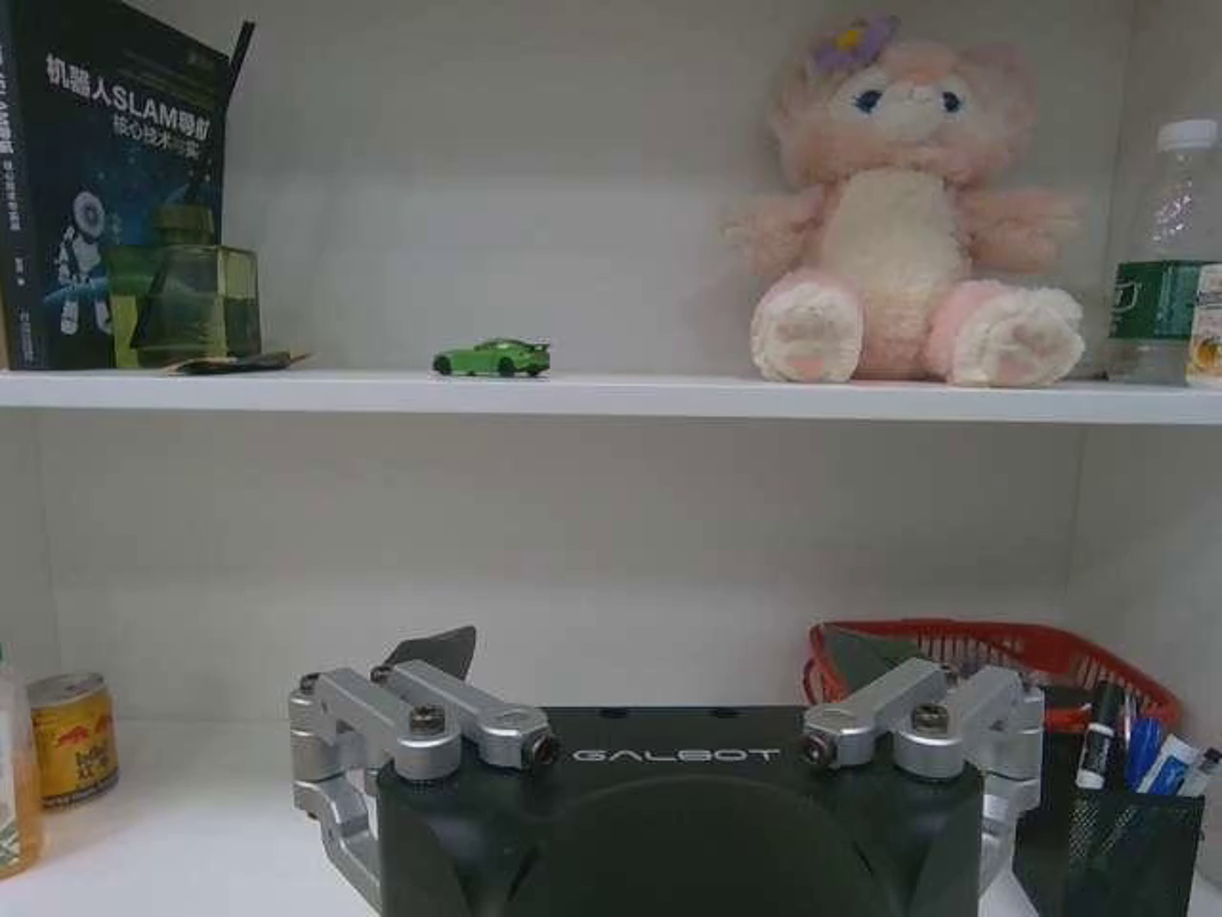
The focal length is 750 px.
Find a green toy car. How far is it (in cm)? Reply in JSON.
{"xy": [506, 358], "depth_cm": 48.3}
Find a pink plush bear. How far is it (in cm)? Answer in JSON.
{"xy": [892, 132], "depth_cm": 52.5}
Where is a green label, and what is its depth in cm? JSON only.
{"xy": [1156, 291], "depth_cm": 51.5}
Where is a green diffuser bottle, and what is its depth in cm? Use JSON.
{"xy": [184, 295], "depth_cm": 53.4}
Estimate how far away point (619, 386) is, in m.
0.435
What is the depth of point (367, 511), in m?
0.691
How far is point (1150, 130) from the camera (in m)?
0.597
